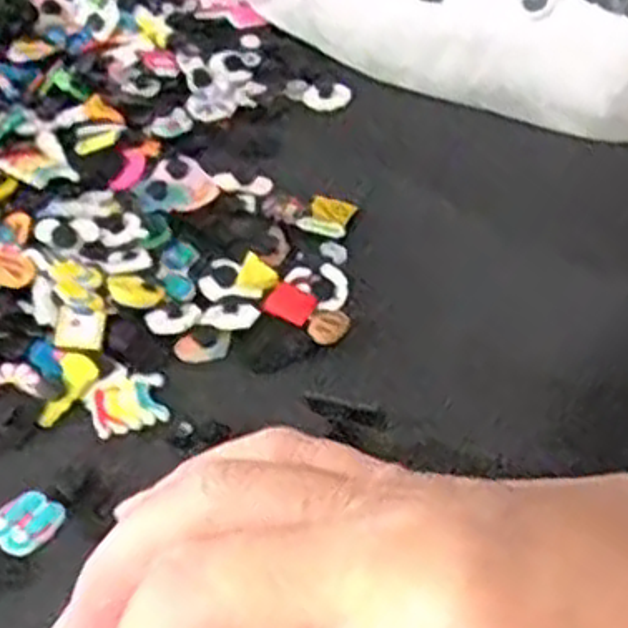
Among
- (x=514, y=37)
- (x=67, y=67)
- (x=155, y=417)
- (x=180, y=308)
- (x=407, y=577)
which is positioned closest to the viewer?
(x=407, y=577)

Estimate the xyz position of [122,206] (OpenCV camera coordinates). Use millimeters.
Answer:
(-97, -53, 553)

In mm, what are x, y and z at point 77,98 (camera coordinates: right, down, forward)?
(-129, -117, 612)

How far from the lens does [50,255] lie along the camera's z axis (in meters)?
0.513

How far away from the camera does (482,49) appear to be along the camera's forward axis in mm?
571

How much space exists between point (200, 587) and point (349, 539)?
1.13 inches

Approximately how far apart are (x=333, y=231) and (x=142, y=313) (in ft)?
0.340

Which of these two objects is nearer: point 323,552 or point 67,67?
point 323,552

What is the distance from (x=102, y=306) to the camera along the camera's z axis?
1.586 feet

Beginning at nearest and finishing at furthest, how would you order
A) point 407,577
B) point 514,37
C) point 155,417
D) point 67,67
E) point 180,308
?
point 407,577, point 155,417, point 180,308, point 514,37, point 67,67

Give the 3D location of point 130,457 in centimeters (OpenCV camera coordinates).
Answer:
(-7.4, 5.9, 42.5)

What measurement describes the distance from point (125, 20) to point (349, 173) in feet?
0.670

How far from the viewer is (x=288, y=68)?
0.653 m

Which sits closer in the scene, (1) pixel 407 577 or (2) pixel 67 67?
(1) pixel 407 577

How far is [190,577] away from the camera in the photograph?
185 millimetres

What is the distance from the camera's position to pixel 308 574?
0.178 meters

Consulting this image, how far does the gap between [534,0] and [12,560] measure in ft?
1.248

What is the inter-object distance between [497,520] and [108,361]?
0.303m

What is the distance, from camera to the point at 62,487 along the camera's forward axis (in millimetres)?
419

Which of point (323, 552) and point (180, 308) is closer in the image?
point (323, 552)

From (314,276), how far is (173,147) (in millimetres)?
144

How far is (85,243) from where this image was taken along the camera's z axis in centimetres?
52.6

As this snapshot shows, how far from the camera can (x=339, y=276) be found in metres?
0.493
